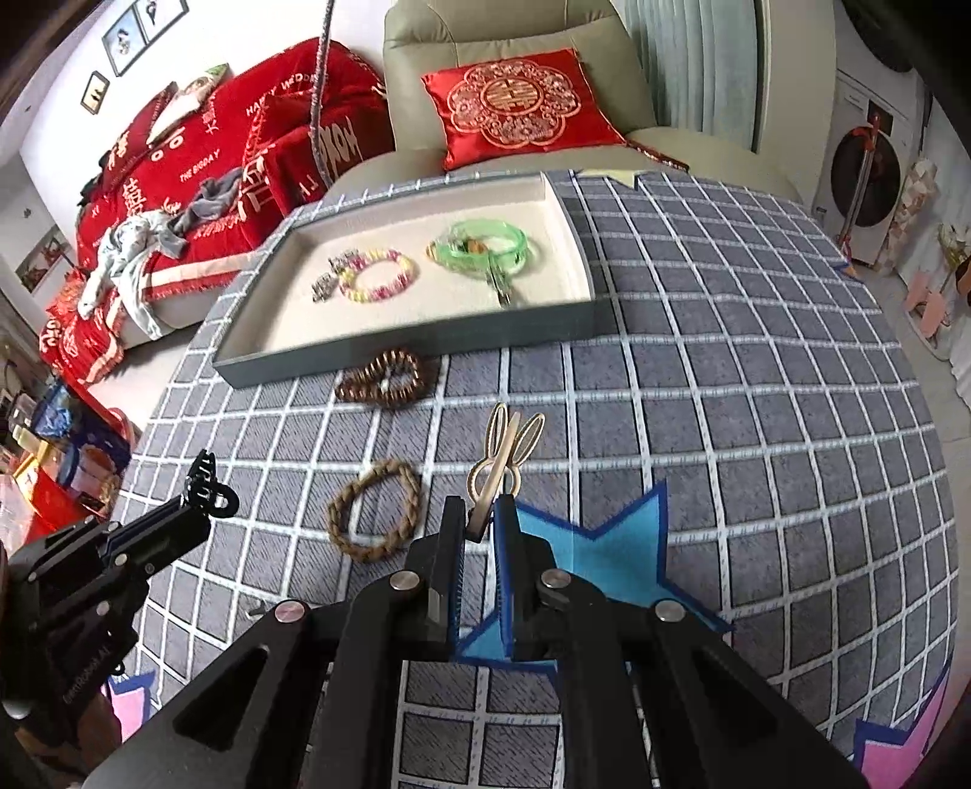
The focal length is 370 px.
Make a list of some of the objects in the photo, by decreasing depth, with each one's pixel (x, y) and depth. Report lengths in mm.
pink yellow beaded bracelet: [352, 263]; 318 mm
white shallow box: [277, 331]; 296 mm
green bracelet: [463, 249]; 282 mm
brown braided hair tie: [363, 385]; 231 mm
brown braided hair tie: [337, 509]; 195 mm

